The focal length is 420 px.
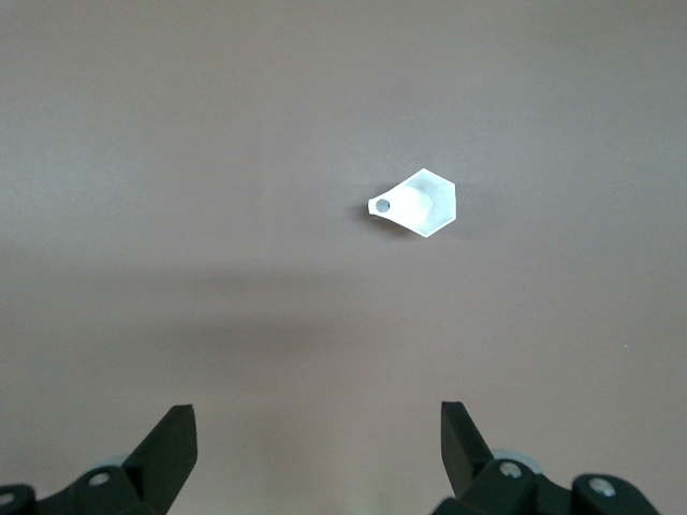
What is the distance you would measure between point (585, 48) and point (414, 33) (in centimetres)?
25.3

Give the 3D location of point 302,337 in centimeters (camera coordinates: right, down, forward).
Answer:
(-7.0, 12.4, 66.0)

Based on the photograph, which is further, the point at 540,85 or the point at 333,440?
the point at 333,440

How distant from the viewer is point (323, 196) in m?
0.64

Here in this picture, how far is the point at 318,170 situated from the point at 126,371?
45.0 cm

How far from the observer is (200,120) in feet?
2.06

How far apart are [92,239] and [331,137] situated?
406 millimetres

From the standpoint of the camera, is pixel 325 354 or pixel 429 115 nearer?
pixel 429 115

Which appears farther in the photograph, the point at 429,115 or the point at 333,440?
the point at 333,440

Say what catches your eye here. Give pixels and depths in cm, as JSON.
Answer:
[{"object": "white faceted cup", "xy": [422, 203], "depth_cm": 59.1}]

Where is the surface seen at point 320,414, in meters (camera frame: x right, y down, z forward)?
(-0.042, 0.253, 0.673)

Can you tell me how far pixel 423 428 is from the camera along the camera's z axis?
0.67m

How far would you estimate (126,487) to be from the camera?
0.10 meters

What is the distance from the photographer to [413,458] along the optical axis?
67.8 cm

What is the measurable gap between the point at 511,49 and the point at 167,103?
521 millimetres

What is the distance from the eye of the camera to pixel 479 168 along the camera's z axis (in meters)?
0.63

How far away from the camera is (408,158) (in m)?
0.63

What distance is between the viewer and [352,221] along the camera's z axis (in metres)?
0.64
